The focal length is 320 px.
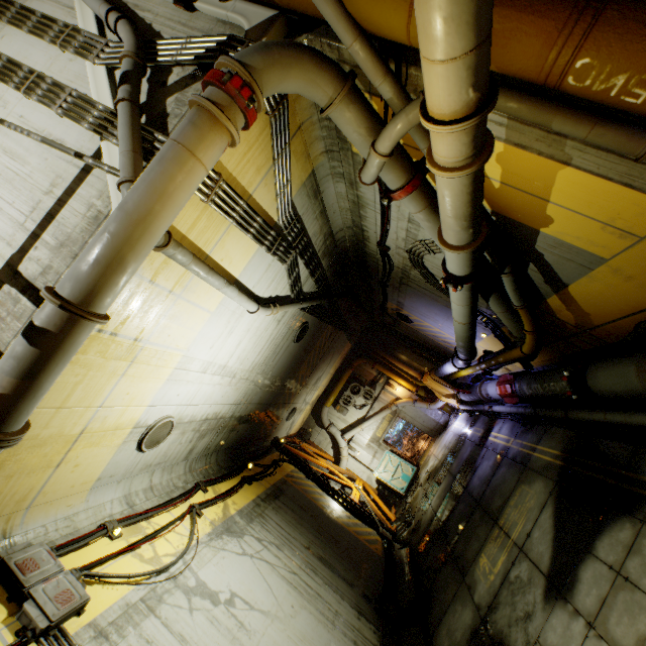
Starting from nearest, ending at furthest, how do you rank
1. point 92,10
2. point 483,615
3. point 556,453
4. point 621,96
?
point 621,96 → point 92,10 → point 483,615 → point 556,453

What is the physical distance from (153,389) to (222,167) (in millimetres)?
3997

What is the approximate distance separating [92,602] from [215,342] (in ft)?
14.1

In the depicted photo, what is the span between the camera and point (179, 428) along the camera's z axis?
291 inches

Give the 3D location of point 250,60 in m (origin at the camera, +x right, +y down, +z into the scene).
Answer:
(-0.79, -2.89, 3.54)

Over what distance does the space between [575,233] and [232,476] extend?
10.5m

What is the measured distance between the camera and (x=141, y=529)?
6230 millimetres

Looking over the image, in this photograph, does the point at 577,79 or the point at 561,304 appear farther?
the point at 561,304

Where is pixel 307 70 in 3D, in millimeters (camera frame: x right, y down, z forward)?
(-186, -3006, 3840)

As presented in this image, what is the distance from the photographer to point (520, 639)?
5066 millimetres

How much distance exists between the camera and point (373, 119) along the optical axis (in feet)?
14.2

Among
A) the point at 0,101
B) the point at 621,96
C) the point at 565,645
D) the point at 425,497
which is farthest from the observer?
the point at 425,497

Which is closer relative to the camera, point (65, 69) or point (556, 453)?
point (65, 69)

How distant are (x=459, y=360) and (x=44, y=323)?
988 centimetres

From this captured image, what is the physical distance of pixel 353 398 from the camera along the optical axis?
2012 centimetres

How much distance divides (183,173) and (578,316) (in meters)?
7.43

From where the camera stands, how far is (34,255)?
4.19 m

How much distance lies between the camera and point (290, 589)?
7.14 meters

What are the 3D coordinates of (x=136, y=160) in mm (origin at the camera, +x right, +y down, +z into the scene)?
(-2205, -1918, 3824)

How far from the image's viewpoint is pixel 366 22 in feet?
11.4

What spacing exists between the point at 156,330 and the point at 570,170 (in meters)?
6.09

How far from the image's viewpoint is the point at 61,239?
13.7 feet

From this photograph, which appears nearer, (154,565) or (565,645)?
(565,645)
